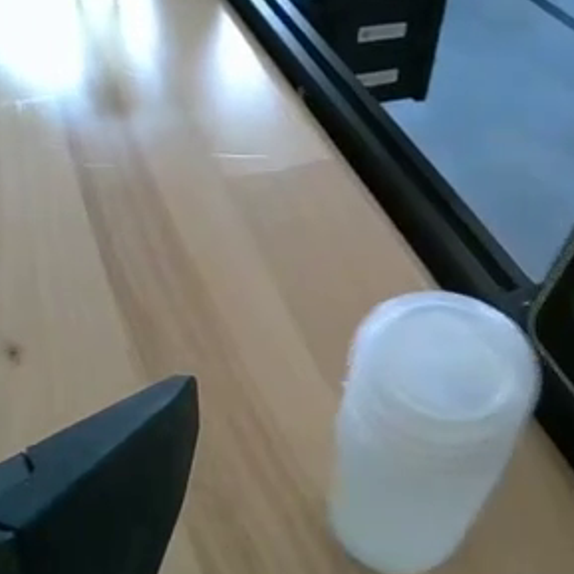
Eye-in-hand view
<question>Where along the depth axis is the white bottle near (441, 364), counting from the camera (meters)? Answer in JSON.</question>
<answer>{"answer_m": 0.11}</answer>
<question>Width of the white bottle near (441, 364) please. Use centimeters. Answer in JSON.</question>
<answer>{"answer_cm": 3}</answer>
